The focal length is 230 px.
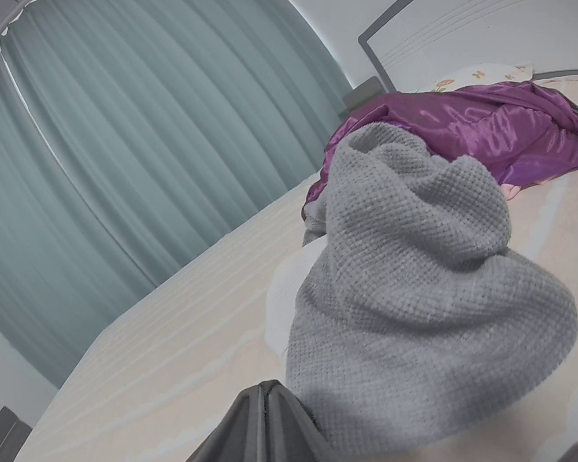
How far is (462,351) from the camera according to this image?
7.5 centimetres

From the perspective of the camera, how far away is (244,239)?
2.291ft

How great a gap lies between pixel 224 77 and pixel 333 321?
1.44 metres

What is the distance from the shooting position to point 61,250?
1060 mm

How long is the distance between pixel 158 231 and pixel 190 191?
301 millimetres

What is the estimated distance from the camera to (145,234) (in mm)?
1187

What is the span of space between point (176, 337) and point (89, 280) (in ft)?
4.53

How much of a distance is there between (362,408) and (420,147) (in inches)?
5.89

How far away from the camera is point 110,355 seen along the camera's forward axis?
47.3 centimetres

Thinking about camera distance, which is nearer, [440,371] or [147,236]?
[440,371]

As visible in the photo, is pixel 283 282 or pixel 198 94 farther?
pixel 198 94

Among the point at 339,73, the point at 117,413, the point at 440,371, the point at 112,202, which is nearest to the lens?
the point at 440,371

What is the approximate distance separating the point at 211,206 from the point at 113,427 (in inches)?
46.22

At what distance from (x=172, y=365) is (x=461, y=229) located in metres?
0.34

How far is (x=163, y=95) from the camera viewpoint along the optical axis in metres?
1.08

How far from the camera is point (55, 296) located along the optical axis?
1080mm

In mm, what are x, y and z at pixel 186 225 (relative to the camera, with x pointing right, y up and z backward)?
(-584, 43, -1238)

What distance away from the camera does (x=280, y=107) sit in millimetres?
1287

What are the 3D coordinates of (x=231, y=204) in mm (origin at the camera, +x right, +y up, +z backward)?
(-324, 155, -1286)

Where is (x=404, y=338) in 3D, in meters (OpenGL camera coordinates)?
(0.053, -0.046, -0.089)

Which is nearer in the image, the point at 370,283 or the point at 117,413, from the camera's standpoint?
the point at 370,283

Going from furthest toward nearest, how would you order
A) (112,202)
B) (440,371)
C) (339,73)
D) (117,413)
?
(339,73) > (112,202) > (117,413) > (440,371)

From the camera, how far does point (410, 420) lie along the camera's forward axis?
70 millimetres
